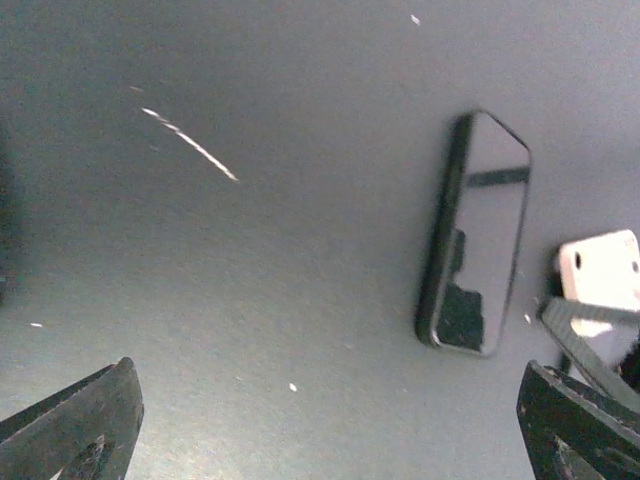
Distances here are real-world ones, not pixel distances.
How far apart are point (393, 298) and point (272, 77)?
12.7 cm

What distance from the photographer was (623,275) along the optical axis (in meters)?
0.399

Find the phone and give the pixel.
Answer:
[476, 243]

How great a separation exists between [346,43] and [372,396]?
0.593ft

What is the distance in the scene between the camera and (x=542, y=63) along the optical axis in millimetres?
314

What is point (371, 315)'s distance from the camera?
0.217 meters

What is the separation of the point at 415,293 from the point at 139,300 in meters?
0.147

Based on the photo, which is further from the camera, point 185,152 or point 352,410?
point 352,410

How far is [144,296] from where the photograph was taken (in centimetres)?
15.2

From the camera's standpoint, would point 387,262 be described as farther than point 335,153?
Yes

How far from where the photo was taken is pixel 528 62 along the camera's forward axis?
301 millimetres

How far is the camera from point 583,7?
353mm

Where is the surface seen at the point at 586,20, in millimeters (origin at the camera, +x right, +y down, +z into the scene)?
(233, -192, 356)

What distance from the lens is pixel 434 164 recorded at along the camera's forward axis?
24.3 centimetres

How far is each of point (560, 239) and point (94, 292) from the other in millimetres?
339

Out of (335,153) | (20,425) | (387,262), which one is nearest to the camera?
(20,425)

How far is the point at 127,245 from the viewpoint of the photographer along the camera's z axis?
0.487 ft

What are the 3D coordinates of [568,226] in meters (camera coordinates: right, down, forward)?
(0.212, -0.011, 0.346)
